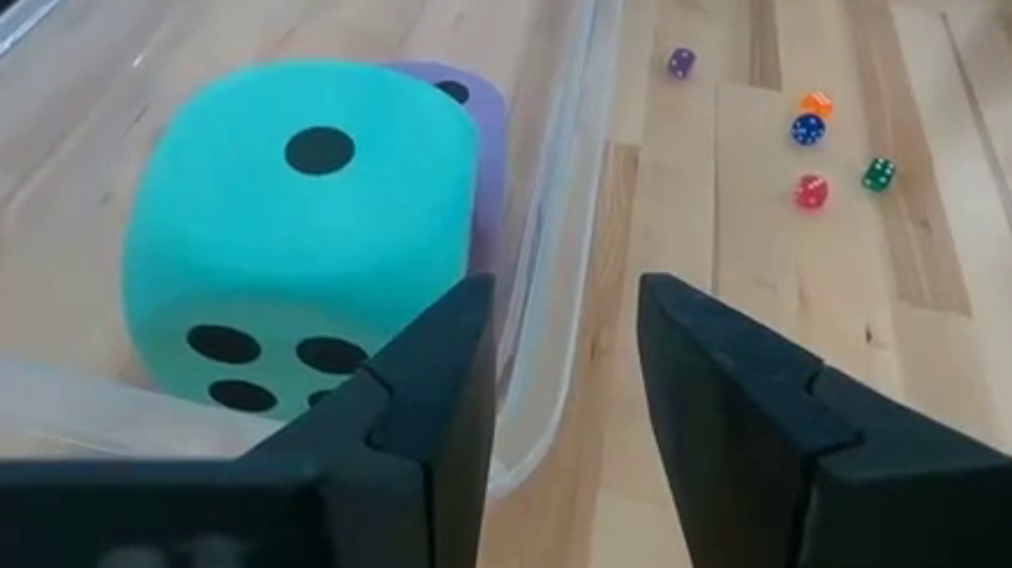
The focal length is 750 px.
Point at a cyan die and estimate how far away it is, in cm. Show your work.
Position in the image: (301, 252)
Opposite edges: (126, 234), (471, 245)
Apparent size = sqrt((471 - 126)**2 + (245 - 234)**2) = 345 px
Actual size ~ 7.9 cm
Distance = focal length * actual size / apparent size = 750 * 7.9 / 345 = 17.2 cm
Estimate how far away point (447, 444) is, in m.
0.062
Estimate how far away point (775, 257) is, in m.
0.390
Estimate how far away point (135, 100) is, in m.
0.421
